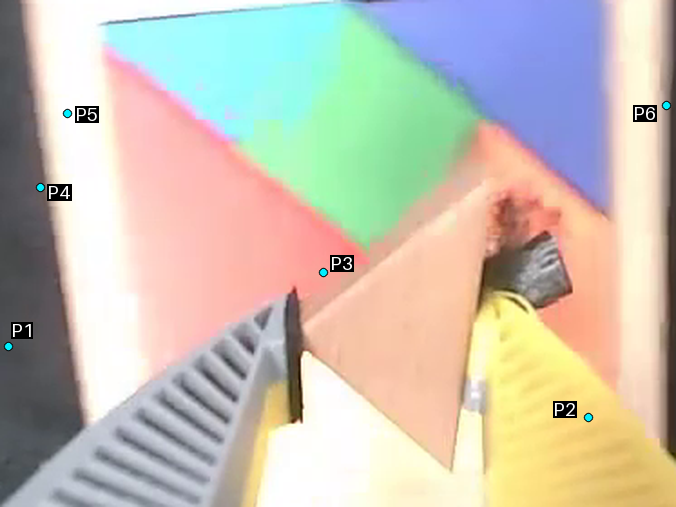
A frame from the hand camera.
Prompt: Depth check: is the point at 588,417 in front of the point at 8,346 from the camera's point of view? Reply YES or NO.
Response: YES

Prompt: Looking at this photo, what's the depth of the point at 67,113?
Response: Looks like 15.8cm.

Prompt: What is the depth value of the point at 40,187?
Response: The point at 40,187 sits about 16.3cm away.

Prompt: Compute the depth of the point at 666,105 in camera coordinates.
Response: Roughly 16.5cm from the viewpoint.

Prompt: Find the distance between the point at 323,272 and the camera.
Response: Maybe 16.5cm.

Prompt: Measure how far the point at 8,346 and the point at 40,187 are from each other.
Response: Around 3.4cm, point to point.

